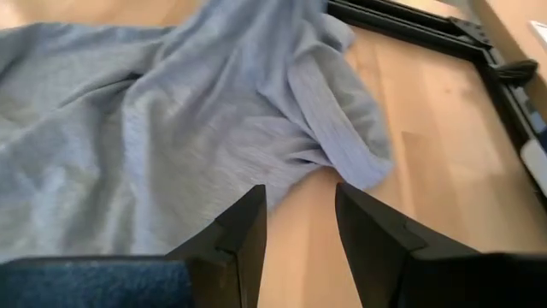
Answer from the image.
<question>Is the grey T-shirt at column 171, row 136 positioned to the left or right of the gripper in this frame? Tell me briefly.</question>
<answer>That's left.</answer>
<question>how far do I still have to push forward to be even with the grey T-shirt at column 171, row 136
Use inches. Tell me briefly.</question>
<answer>The grey T-shirt at column 171, row 136 is 4.5 in ahead.</answer>
